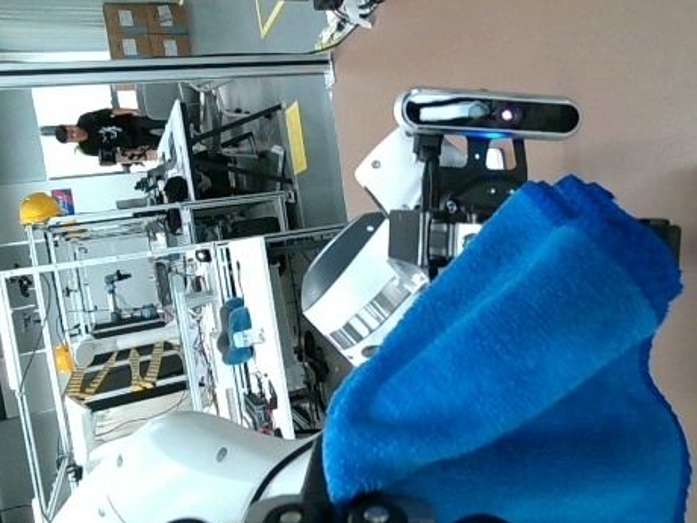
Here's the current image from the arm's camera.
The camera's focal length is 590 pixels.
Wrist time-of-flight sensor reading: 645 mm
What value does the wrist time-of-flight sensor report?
The wrist time-of-flight sensor reports 645 mm.
What's the length of the vector from the surface at (596, 217) to the towel seen at (535, 375)? (Unit: m) Round it. Number only.
0.04
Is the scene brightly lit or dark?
Brightly lit.
What's the distance to the towel seen at (535, 375) from the camera position? (Unit: m) Round it. Number only.
0.14
Which of the surface at (73, 76) and the surface at (538, 225) is at the front, depth-wise?
surface at (538, 225)
What is the depth value of the surface at (362, 43)? (Unit: m) Round it. Number only.
1.15
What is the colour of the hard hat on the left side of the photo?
Yellow.
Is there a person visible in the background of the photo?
Yes, there is.
